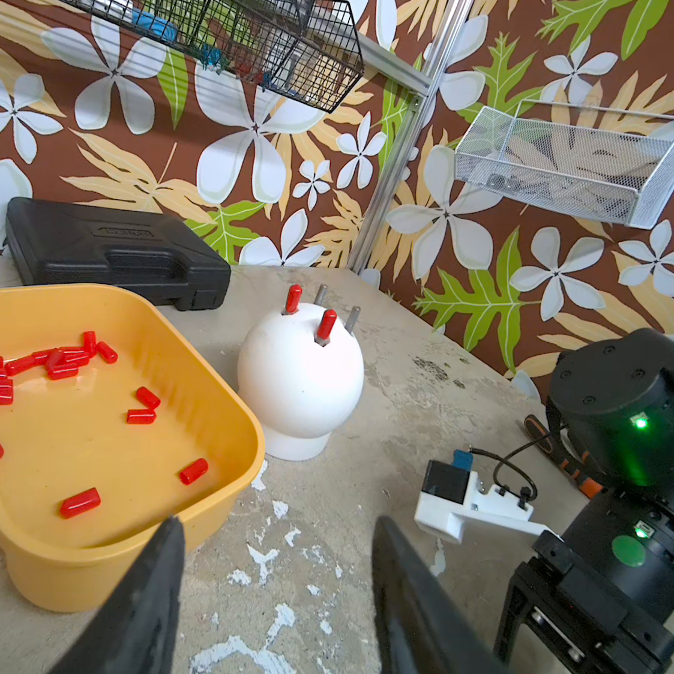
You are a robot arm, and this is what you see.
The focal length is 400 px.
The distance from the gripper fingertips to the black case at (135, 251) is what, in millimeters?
444 millimeters, roughly.

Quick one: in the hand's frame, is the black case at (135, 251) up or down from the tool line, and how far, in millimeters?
The gripper's vertical error to the black case at (135, 251), expressed in its own frame, is 71 millimeters down.

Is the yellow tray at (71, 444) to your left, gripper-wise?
Yes.

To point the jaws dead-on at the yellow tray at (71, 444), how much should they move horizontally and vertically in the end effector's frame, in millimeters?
You'd move 158 millimeters to the left and 133 millimeters down.

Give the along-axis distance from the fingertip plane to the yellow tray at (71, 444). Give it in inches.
6.6 inches or so.

